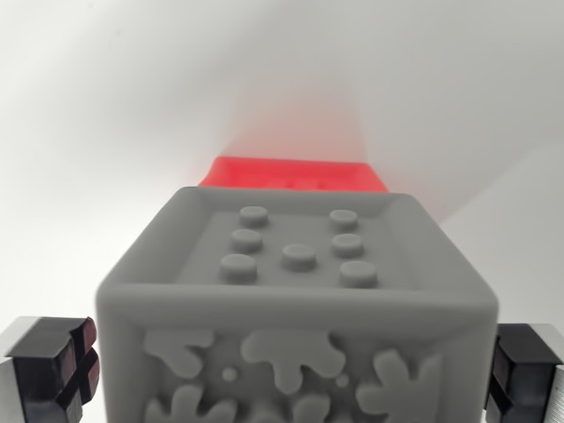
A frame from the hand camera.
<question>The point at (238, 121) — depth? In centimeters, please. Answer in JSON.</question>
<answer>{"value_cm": 16.2}</answer>
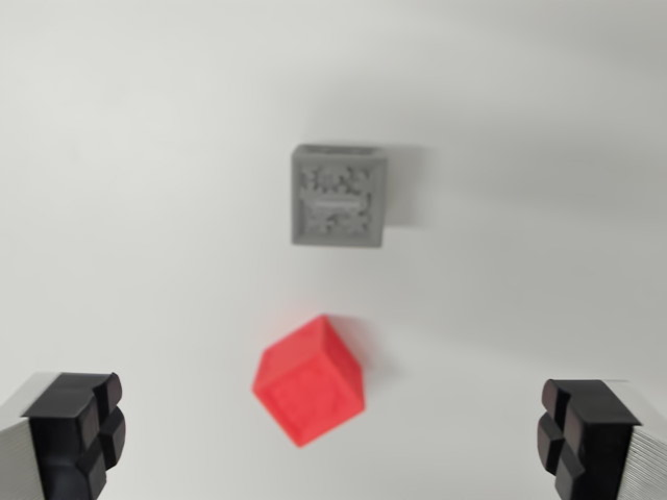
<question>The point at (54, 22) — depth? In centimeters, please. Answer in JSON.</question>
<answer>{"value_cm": 32.7}</answer>
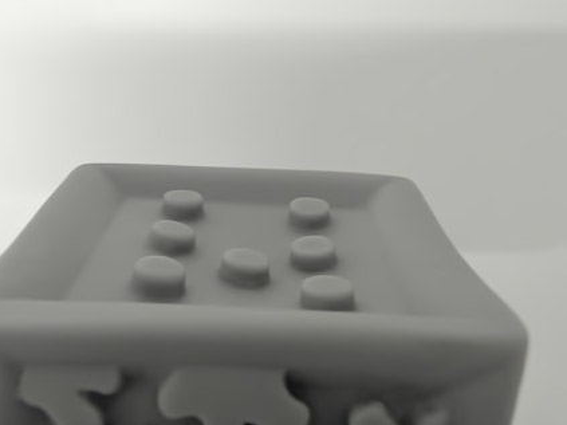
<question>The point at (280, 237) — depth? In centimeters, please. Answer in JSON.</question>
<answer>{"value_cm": 9.0}</answer>
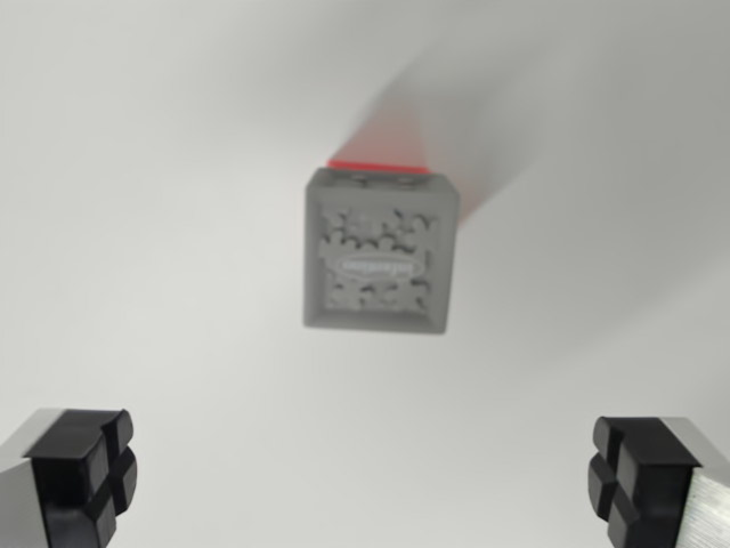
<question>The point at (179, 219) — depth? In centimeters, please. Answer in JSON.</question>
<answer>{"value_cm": 31.3}</answer>
